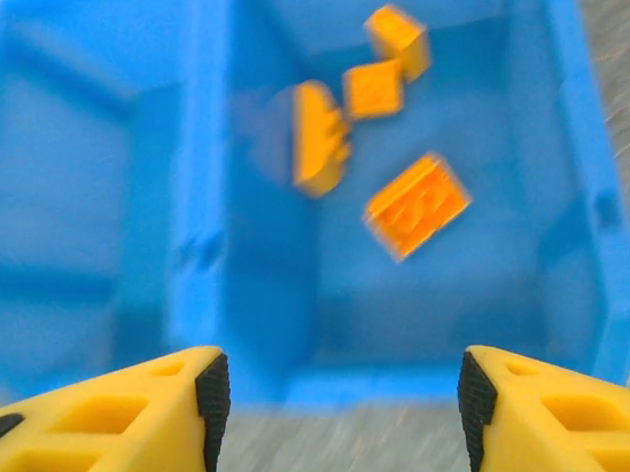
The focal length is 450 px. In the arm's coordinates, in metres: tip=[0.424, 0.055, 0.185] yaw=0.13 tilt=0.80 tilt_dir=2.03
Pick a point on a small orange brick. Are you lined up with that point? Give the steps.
Small orange brick: at (374, 89)
Where the gripper would land if lowered straight down: (438, 345)
Gap right in the image ~ -0.029 m
Gap up in the image ~ 0.154 m
Image right, in the arm's axes = (cos(yaw), sin(yaw)) = (cos(0.13), sin(0.13)) = (0.992, 0.130)
Image up, in the arm's axes = (-sin(yaw), cos(yaw)) = (-0.130, 0.992)
Move = gap right * image right + gap up * image up = -0.029 * (0.992, 0.130) + 0.154 * (-0.130, 0.992) = (-0.049, 0.149) m
New position = tip + move = (0.424, 0.055) + (-0.049, 0.149) = (0.375, 0.204) m
Length of the move = sqrt((-0.049)**2 + 0.149**2) = 0.157 m
Lined up (within 0.02 m)? 0.157 >= 0.02, so no
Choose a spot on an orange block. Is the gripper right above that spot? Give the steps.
Orange block: at (425, 196)
Where the gripper would land if lowered straight down: (438, 345)
Gap right in the image ~ 0.000 m
Gap up in the image ~ 0.078 m
Image right, in the arm's axes = (cos(yaw), sin(yaw)) = (cos(0.13), sin(0.13)) = (0.992, 0.130)
Image up, in the arm's axes = (-sin(yaw), cos(yaw)) = (-0.130, 0.992)
Move = gap right * image right + gap up * image up = 0.000 * (0.992, 0.130) + 0.078 * (-0.130, 0.992) = (-0.010, 0.077) m
New position = tip + move = (0.424, 0.055) + (-0.010, 0.077) = (0.414, 0.132) m
Length of the move = sqrt((-0.010)**2 + 0.077**2) = 0.078 m
Lined up (within 0.02 m)? 0.078 >= 0.02, so no
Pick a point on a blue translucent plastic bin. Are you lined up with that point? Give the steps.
Blue translucent plastic bin: at (142, 225)
Where the gripper would land if lowered straight down: (438, 345)
Gap right in the image ~ -0.205 m
Gap up in the image ~ 0.081 m
Image right, in the arm's axes = (cos(yaw), sin(yaw)) = (cos(0.13), sin(0.13)) = (0.992, 0.130)
Image up, in the arm's axes = (-sin(yaw), cos(yaw)) = (-0.130, 0.992)
Move = gap right * image right + gap up * image up = -0.205 * (0.992, 0.130) + 0.081 * (-0.130, 0.992) = (-0.214, 0.054) m
New position = tip + move = (0.424, 0.055) + (-0.214, 0.054) = (0.210, 0.109) m
Length of the move = sqrt((-0.214)**2 + 0.054**2) = 0.221 m
Lined up (within 0.02 m)? 0.221 >= 0.02, so no
